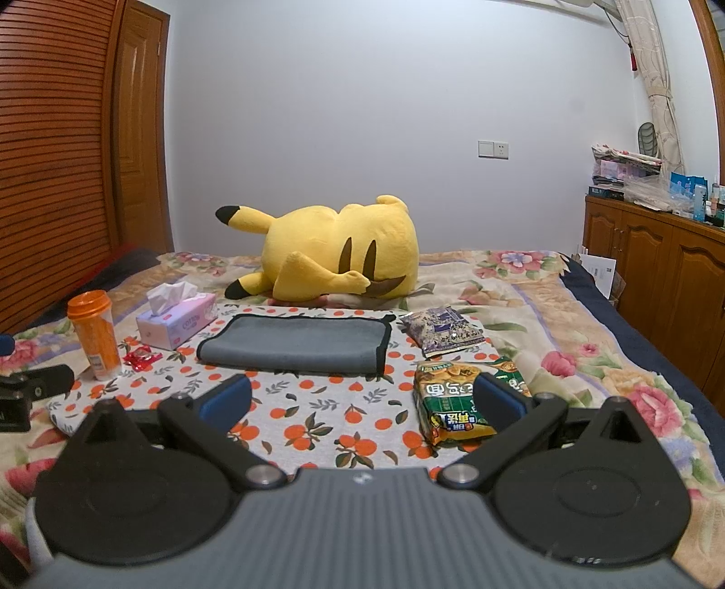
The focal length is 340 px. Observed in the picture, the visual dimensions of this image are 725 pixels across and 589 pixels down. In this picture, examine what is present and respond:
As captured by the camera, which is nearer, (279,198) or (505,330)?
(505,330)

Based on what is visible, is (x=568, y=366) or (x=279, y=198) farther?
(x=279, y=198)

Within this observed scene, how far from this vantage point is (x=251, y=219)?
0.799 meters

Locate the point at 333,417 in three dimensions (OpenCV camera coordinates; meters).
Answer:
(-0.037, 0.146, 0.392)

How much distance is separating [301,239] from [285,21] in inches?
65.49

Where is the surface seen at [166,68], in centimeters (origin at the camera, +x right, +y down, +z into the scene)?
(-132.5, -153.8, 155.5)

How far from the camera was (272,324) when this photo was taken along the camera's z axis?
0.625 metres

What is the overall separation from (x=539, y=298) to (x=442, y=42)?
1.546 metres

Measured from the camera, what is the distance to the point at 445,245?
1.824 metres

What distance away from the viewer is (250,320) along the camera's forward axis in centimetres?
63.4

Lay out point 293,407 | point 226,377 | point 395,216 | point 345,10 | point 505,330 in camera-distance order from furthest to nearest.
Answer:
point 345,10
point 395,216
point 505,330
point 226,377
point 293,407

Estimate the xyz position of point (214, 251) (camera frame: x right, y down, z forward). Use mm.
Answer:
(-958, -300, 1990)

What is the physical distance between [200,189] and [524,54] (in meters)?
2.108

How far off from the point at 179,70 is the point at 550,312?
239.8cm

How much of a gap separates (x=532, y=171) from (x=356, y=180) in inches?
38.96

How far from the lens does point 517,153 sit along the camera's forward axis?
158.7cm

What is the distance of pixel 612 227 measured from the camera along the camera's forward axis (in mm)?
1338

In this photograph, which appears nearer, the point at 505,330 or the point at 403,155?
the point at 505,330

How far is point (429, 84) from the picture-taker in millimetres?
1520

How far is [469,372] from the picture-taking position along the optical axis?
40.9cm

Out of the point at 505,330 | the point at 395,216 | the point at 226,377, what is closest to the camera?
the point at 226,377

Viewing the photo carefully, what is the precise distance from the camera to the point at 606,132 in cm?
142.8

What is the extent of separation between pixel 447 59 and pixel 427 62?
0.112 m
